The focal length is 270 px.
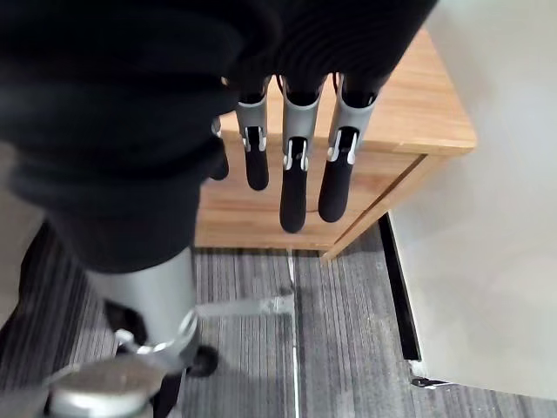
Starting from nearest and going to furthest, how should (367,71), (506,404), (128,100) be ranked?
(128,100) → (367,71) → (506,404)

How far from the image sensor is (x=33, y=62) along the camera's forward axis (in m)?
0.04

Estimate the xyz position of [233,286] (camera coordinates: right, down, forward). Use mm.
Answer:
(-73, 149, 631)

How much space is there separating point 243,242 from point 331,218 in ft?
1.66

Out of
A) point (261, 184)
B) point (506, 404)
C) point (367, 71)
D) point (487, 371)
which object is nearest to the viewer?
point (367, 71)

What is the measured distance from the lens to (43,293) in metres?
0.58

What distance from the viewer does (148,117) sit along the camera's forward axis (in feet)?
0.16

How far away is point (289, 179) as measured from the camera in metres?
0.13

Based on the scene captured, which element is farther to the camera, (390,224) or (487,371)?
(390,224)

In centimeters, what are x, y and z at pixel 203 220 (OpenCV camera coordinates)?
(-11.7, -0.3, 51.5)

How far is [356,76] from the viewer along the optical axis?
7.7cm

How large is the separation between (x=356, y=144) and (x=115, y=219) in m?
0.10

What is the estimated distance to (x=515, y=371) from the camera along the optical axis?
0.41 metres

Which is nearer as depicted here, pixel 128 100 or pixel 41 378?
pixel 128 100

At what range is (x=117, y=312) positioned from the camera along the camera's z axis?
0.08 metres

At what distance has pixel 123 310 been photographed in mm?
77

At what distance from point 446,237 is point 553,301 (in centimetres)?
20.5

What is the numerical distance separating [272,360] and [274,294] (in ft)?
0.45

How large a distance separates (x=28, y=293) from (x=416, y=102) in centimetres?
76.9

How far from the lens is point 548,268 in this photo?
1.192ft

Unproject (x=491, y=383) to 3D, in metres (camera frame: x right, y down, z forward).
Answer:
(0.375, 0.267, 0.452)

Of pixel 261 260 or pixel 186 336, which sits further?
pixel 261 260
